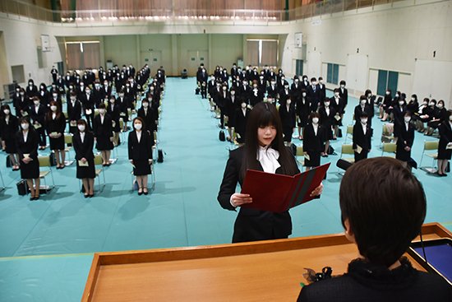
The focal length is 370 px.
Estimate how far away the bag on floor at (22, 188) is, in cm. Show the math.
Opposite edges: (22, 179), (22, 195)
Real span: about 36.7 cm
Apparent span = 195 - 179 = 16 px
Distance = focal length * real span / apparent span = 370 * 36.7 / 16 = 848.7 cm
